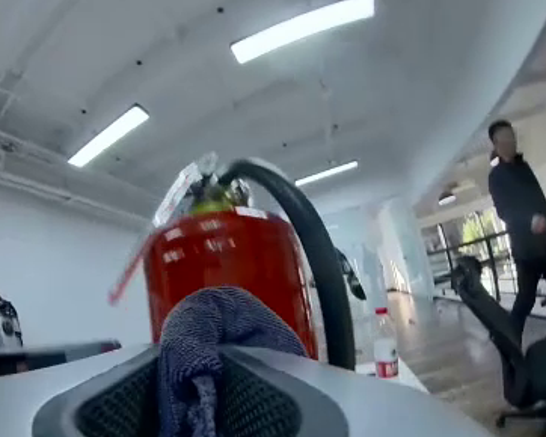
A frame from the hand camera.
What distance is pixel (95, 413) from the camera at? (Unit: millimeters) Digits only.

44

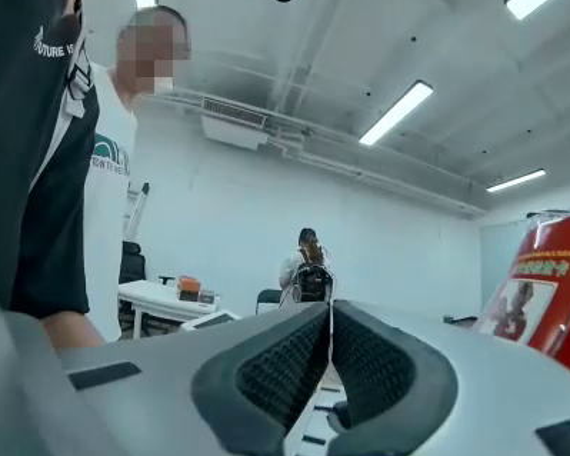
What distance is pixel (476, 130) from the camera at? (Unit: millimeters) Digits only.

2666

